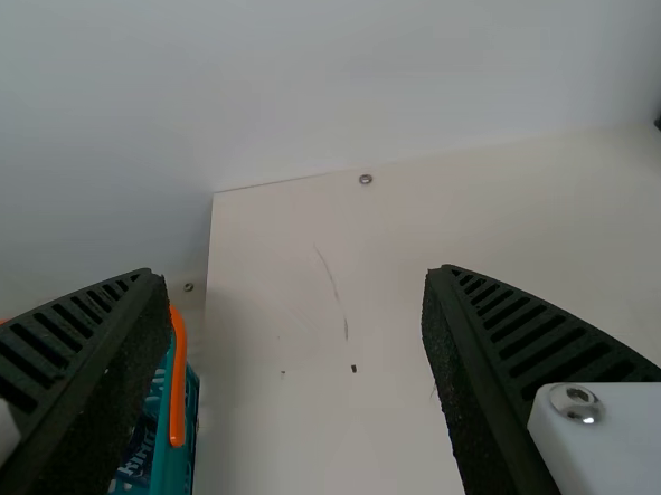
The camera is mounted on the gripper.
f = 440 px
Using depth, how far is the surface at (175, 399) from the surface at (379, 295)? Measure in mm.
187 millimeters
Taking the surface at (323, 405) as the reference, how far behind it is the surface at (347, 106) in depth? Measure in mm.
78 millimeters
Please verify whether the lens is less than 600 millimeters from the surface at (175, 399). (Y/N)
Y
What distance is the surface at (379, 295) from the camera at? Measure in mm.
390 millimeters
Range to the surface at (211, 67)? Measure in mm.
373 millimeters
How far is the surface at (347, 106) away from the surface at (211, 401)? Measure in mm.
292 millimeters
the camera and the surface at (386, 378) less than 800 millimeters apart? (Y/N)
Y
